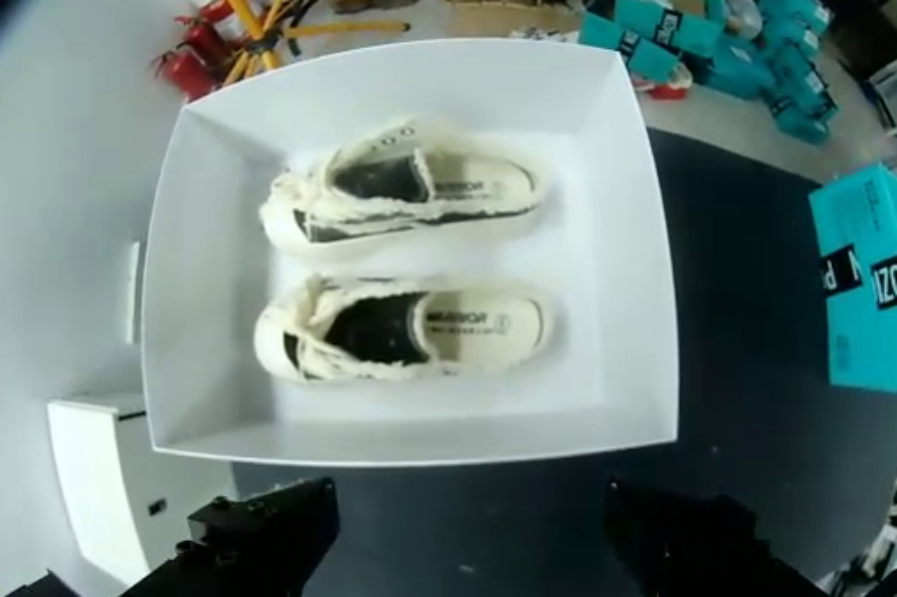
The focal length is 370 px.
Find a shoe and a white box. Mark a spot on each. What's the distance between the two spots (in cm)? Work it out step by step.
Shoe: at (350, 327), depth: about 30.1 cm
White box: at (555, 101), depth: about 28.7 cm
Difference in the image plane: about 28.2 cm
Depth difference = 30.1 - 28.7 = 1.4 cm
Distance = sqrt(difference in the image plane^2 + depth difference^2) = sqrt(28.2^2 + 1.4^2) = 28.2 cm
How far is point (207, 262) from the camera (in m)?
0.286
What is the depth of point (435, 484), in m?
0.353
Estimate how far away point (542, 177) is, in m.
0.324
